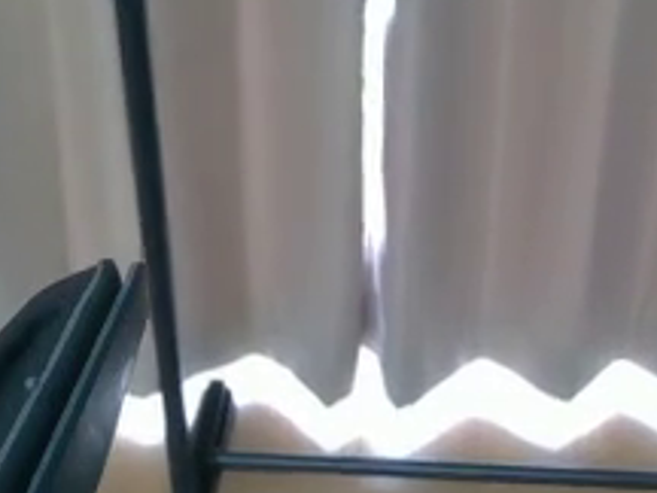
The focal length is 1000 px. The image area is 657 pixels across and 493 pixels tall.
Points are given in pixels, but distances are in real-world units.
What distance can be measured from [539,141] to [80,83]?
0.42 m

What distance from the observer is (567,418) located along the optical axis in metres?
1.07

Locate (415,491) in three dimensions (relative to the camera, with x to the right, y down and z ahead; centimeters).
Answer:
(9.1, 25.3, 100.7)

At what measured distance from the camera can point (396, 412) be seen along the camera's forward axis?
3.559 feet

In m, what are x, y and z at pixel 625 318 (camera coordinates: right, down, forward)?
(0.317, 0.074, 1.024)

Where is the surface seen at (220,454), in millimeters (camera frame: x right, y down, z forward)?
(-111, 219, 1044)

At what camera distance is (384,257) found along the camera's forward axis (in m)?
0.98

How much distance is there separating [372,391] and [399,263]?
18.8 cm

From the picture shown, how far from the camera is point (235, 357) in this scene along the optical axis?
1131 mm

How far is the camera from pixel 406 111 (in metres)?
0.89

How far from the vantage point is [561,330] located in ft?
3.32

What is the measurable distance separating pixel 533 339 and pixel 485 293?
0.07m

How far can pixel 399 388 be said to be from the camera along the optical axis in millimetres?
1063

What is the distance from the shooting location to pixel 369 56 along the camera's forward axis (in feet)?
2.88

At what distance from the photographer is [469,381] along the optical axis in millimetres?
1101
